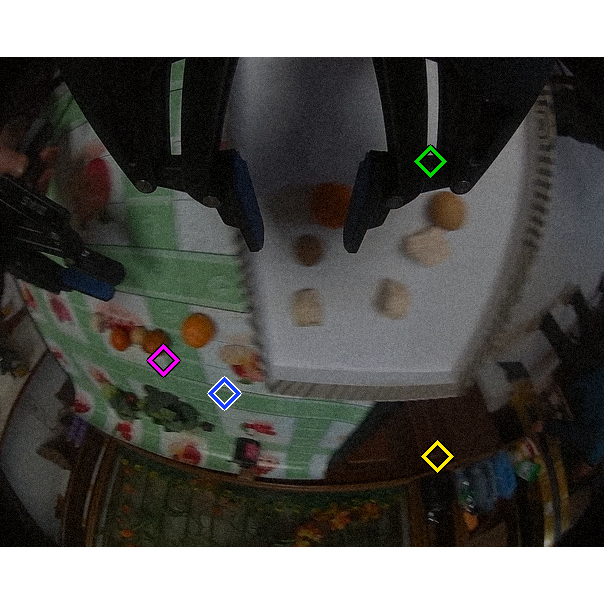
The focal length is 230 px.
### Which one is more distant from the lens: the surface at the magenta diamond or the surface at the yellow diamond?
The surface at the yellow diamond.

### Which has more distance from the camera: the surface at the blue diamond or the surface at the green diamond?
The surface at the blue diamond.

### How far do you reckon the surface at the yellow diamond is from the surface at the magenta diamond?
Approx. 53.0 inches.

